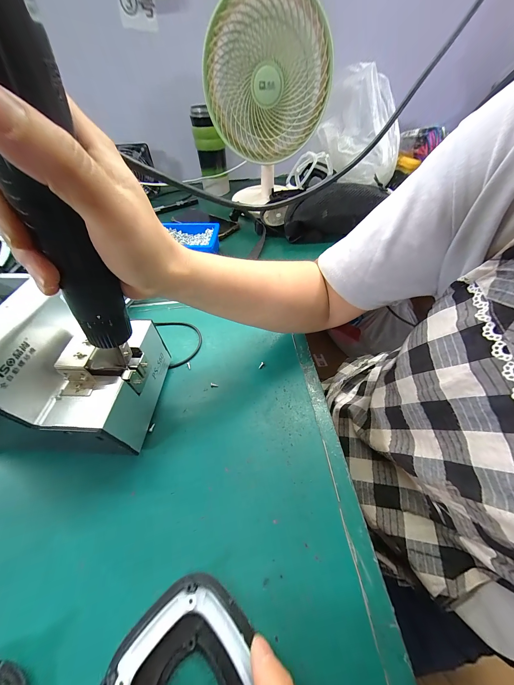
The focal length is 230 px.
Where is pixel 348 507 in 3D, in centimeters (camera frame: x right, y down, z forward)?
(8.4, 15.2, 21.6)

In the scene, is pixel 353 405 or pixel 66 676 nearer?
pixel 66 676

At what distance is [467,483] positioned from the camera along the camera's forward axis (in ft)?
0.674

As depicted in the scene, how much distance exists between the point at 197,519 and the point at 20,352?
0.201m

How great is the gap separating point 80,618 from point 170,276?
26.8 cm

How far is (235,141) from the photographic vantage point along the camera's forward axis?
1.707ft

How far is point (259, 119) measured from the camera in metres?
0.490

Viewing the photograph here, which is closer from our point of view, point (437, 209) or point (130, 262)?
point (130, 262)

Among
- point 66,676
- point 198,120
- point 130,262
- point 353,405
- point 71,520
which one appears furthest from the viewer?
point 198,120

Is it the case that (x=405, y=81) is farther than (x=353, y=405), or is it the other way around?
(x=405, y=81)

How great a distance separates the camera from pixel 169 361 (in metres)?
0.322

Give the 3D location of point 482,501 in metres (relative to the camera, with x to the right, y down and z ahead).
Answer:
(0.184, 0.130, 0.191)

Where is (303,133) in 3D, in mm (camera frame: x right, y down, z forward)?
(95, -420, 472)

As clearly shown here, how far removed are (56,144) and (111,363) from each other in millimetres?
176

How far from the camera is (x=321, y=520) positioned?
0.212 m

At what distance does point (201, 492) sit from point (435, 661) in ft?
1.349

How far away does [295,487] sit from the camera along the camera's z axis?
0.229 metres

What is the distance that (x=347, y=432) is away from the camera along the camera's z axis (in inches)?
14.48

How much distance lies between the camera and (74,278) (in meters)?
0.147

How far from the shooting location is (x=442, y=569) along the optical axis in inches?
9.82

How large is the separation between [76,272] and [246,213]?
1.741 feet

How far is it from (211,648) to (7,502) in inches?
8.84

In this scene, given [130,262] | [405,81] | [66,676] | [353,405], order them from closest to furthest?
[130,262], [66,676], [353,405], [405,81]
